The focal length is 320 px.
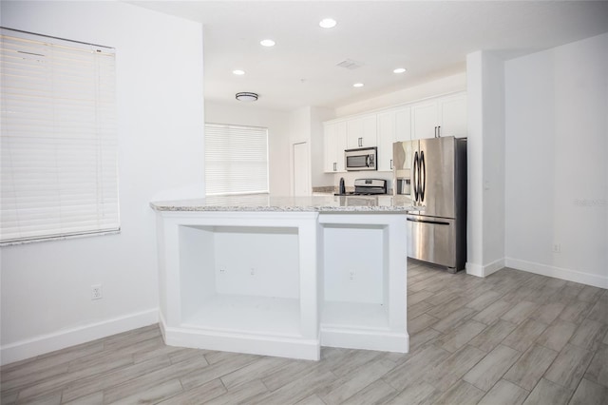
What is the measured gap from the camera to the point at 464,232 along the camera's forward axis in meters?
4.06

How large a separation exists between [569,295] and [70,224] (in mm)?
4608

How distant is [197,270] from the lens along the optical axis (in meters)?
2.56

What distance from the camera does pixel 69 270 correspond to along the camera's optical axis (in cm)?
240

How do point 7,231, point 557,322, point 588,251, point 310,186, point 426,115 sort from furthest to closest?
point 310,186 → point 426,115 → point 588,251 → point 557,322 → point 7,231

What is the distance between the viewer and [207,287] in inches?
107

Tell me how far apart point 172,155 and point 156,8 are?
1.21m

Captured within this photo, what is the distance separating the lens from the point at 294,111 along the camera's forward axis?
22.1ft

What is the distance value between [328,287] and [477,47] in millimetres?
3167

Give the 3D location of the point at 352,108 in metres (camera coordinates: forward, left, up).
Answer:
(6.37, -0.98, 1.88)

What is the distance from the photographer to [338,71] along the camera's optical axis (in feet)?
14.2

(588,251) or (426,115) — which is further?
(426,115)

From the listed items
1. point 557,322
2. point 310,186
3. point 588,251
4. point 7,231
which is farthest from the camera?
point 310,186

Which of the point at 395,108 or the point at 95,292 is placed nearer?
the point at 95,292

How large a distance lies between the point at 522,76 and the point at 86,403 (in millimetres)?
5240

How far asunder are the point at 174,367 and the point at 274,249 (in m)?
1.10

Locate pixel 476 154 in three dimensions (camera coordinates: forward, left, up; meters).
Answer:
(3.82, -2.08, 0.58)

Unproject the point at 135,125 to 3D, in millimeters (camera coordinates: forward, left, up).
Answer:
(2627, 1398, 634)

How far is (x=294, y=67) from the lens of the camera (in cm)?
413

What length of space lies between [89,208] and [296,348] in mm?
1900

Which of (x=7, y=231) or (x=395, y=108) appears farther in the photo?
(x=395, y=108)

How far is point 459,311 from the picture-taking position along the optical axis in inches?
114

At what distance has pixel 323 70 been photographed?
4285 mm
